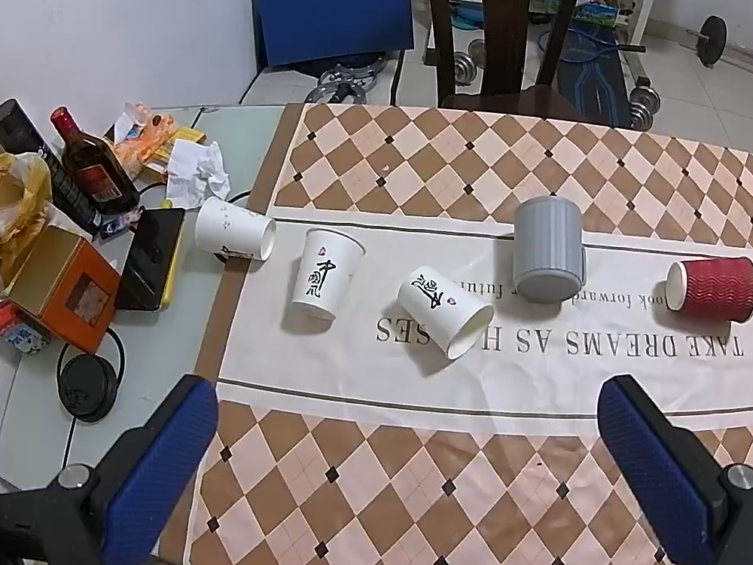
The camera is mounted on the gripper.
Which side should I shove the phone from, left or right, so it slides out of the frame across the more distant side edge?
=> Left
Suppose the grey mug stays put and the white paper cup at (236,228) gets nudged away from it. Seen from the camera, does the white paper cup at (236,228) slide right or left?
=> Left
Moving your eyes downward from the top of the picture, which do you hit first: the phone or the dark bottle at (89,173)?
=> The dark bottle
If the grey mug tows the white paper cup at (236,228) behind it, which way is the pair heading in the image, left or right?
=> Right
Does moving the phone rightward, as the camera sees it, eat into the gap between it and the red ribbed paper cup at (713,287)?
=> Yes
